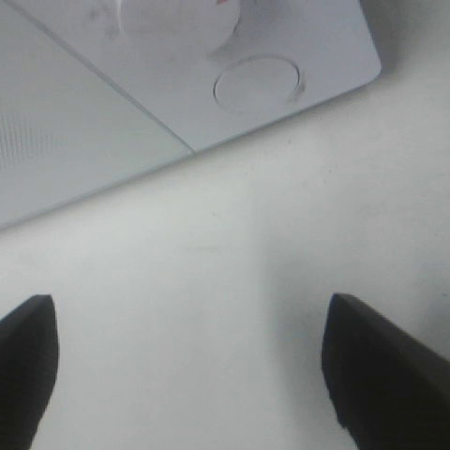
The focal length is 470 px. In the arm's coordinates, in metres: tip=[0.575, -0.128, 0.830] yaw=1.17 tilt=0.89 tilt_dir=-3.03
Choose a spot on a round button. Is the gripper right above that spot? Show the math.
Round button: pixel (256, 79)
Where the gripper would land: (298, 353)
Error right in the picture ≈ 0.010 m (as if seen from straight overhead; perspective puts the point's pixel left of the landing spot)
Error up in the picture ≈ 0.099 m
Picture right, in the arm's axes = (cos(yaw), sin(yaw)) = (cos(1.17), sin(1.17)) = (0.390, 0.921)
Picture up, in the arm's axes = (-sin(yaw), cos(yaw)) = (-0.921, 0.390)
Move = error right * picture right + error up * picture up = 0.010 * (0.390, 0.921) + 0.099 * (-0.921, 0.390) = (-0.087, 0.048) m
Target = tip + move = (0.575, -0.128) + (-0.087, 0.048) = (0.488, -0.080) m
Distance to move = sqrt((-0.087)^2 + 0.048^2) = 0.099 m
Lined up (within 0.02 m)? 0.099 >= 0.02, so no
